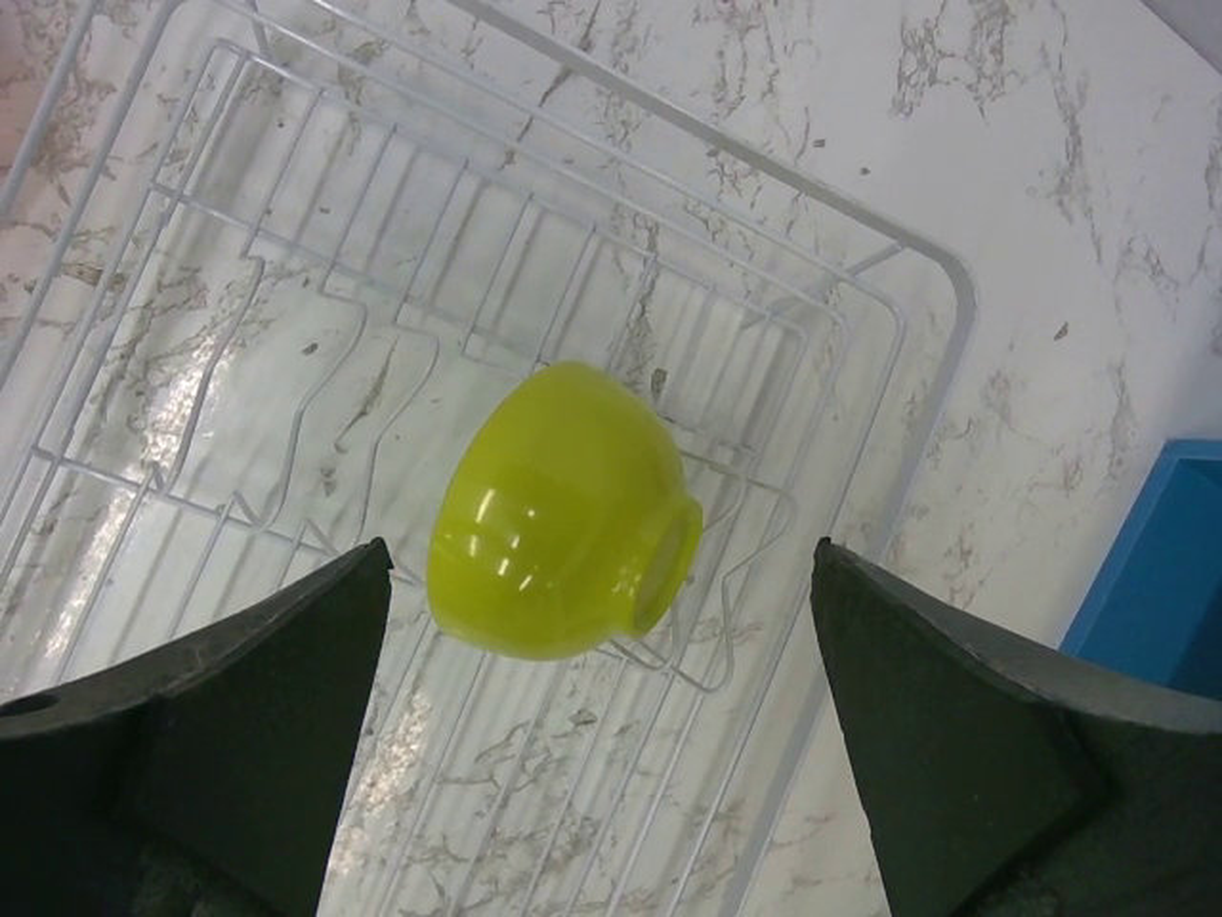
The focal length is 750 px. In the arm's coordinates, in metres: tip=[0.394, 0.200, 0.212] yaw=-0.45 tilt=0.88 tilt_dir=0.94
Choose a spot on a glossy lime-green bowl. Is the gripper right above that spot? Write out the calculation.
Glossy lime-green bowl: pixel (554, 516)
Going straight down, the gripper lands at: (543, 527)
Offset right in the picture ≈ 0.004 m
Offset up in the picture ≈ 0.003 m
Picture right, in the arm's axes = (cos(yaw), sin(yaw)) = (cos(-0.45), sin(-0.45)) = (0.900, -0.435)
Picture up, in the arm's axes = (-sin(yaw), cos(yaw)) = (0.435, 0.900)
Move = offset right · picture right + offset up · picture up = 0.004 · (0.900, -0.435) + 0.003 · (0.435, 0.900) = (0.005, 0.001) m
New position = tip + move = (0.394, 0.200) + (0.005, 0.001) = (0.399, 0.201) m
Distance to move = √(0.005² + 0.001²) = 0.005 m
Lined up (within 0.02 m)? 0.005 < 0.02, so yes
